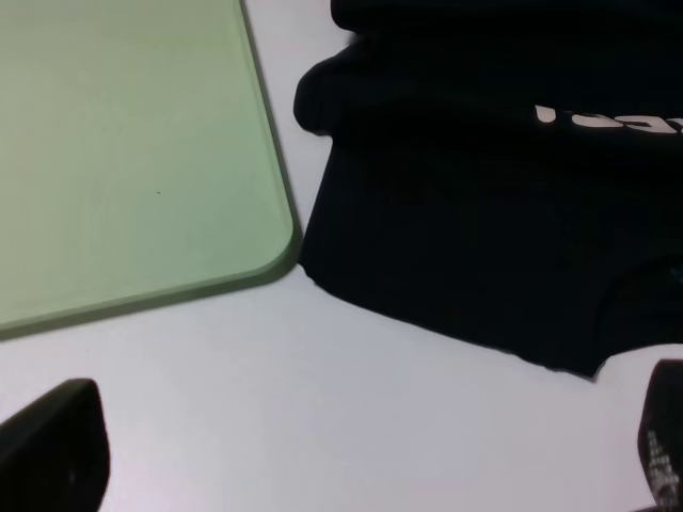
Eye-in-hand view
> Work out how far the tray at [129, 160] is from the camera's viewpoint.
That's 43.5 cm.
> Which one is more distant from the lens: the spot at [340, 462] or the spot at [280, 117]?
I think the spot at [280, 117].
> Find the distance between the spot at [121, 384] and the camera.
About 37.2 cm from the camera.
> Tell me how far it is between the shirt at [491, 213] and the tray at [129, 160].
About 24.2 cm apart.
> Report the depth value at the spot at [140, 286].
It's 39.3 cm away.
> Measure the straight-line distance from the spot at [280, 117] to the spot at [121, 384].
Straight line: 20.9 cm.
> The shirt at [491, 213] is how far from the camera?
That's 41.9 cm.
